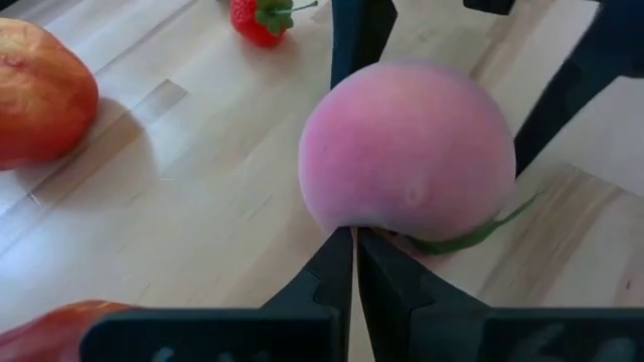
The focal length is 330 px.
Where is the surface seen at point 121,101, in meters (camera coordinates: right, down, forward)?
(-0.127, -0.052, 0.202)

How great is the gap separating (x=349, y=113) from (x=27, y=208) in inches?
7.19

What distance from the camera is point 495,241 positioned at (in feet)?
0.476

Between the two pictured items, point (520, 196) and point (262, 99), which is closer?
point (520, 196)

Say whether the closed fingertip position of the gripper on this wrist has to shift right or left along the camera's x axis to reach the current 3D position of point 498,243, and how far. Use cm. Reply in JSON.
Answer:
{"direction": "right", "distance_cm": 6.7}

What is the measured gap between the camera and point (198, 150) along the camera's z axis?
0.592ft

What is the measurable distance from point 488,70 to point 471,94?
10.0cm

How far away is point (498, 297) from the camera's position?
13.5 cm

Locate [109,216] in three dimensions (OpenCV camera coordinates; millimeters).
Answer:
(-111, 17, 166)

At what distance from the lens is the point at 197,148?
0.593 ft

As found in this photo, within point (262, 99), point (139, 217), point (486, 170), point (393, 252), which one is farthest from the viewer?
point (262, 99)

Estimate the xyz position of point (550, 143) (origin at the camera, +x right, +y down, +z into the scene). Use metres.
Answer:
(0.115, -0.021, 0.165)

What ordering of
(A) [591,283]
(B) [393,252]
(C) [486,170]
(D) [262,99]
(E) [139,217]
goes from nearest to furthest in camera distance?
(B) [393,252] → (C) [486,170] → (A) [591,283] → (E) [139,217] → (D) [262,99]

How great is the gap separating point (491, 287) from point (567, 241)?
41mm

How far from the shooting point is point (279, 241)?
15.3 centimetres

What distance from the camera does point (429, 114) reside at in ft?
0.330

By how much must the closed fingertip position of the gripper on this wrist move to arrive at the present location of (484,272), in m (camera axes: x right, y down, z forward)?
(0.059, 0.019, 0.030)

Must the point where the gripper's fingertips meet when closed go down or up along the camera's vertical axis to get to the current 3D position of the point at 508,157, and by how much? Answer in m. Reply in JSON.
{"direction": "up", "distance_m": 0.028}

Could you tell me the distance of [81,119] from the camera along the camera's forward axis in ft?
0.599

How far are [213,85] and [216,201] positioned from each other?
80 millimetres

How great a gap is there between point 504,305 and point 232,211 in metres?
0.128

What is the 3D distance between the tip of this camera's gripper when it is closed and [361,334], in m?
0.048

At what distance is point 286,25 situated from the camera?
204mm

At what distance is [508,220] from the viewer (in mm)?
149

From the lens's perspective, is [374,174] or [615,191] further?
[615,191]

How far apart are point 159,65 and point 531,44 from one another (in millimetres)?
236

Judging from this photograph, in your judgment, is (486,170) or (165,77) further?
(165,77)
